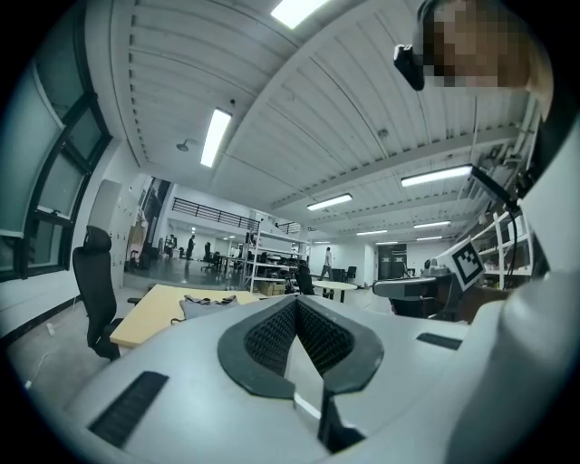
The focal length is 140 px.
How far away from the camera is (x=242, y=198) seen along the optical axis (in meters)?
3.75

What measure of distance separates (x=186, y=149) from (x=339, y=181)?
2653 millimetres

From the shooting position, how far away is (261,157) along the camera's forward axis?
7.307ft

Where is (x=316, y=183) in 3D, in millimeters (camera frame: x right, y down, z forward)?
(525, -1030, 2881)

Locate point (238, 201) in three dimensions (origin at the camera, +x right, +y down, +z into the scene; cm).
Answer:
(-152.9, -82.2, 369.5)

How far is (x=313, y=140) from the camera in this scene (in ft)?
5.77

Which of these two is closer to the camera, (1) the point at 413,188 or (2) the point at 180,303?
(2) the point at 180,303

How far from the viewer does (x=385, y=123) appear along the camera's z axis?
49.11 inches

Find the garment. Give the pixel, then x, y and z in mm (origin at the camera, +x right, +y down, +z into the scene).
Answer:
[209, 306], at (-582, 537, 804)

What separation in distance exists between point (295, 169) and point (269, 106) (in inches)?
51.53

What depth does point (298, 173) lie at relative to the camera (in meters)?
2.62

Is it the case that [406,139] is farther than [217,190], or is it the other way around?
[217,190]

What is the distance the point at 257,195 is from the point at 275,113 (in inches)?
100.54

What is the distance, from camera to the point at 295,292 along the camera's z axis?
400.2cm

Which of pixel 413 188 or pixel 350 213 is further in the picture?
pixel 350 213

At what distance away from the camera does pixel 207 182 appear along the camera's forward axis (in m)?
3.08

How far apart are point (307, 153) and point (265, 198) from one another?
7.211 feet

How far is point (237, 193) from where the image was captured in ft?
11.94
